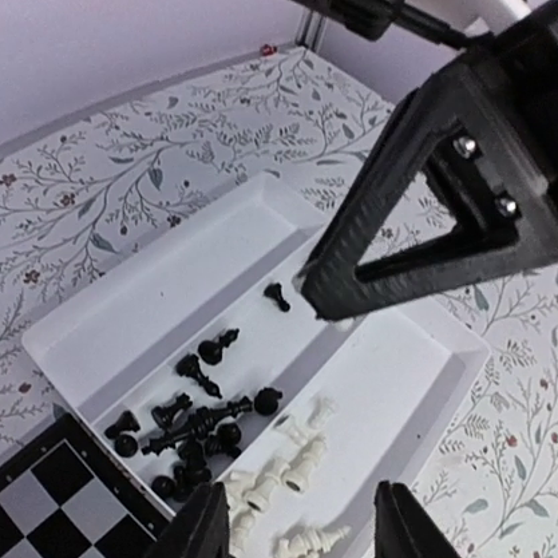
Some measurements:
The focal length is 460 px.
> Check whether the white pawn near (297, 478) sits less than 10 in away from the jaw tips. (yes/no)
Yes.
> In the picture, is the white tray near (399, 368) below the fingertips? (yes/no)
No.
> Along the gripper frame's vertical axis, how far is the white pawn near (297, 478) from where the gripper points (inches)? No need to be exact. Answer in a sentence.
You'd move 6 in down.
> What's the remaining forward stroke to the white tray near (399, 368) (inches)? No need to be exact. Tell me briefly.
About 9 in along the axis.
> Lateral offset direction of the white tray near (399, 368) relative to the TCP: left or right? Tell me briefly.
right
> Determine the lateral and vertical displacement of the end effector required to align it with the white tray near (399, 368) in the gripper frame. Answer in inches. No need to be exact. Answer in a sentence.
Move 3 in right and 6 in down.
